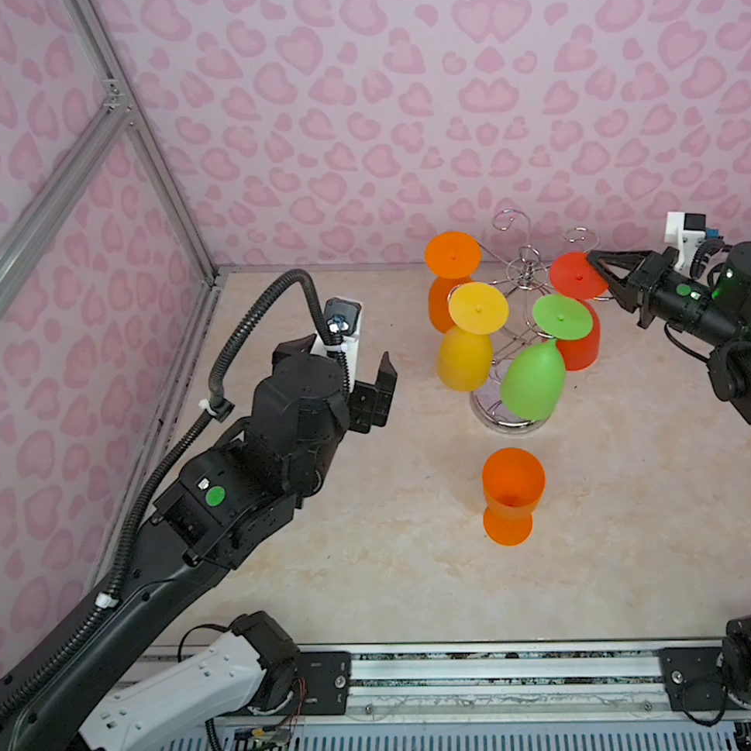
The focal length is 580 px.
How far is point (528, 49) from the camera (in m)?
0.928
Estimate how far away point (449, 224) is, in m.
1.177
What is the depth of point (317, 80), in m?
0.957
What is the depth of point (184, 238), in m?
1.174
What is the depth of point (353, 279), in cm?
121.8
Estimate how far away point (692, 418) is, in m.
1.002
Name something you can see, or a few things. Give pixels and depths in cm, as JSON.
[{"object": "orange plastic wine glass", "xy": [514, 485], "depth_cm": 75.7}]
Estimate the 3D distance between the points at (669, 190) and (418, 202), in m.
0.489
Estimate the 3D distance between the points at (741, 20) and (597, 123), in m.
0.258
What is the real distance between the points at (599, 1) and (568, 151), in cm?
25.6
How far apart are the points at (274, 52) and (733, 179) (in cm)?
85.7
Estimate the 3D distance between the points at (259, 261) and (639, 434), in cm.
84.8
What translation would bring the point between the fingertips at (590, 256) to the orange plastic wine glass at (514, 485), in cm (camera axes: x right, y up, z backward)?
-9.4, -29.7, -2.2
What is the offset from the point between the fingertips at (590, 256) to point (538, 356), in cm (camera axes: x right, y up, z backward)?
-6.5, -12.8, -0.9
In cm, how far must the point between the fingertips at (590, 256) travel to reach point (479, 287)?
14.7
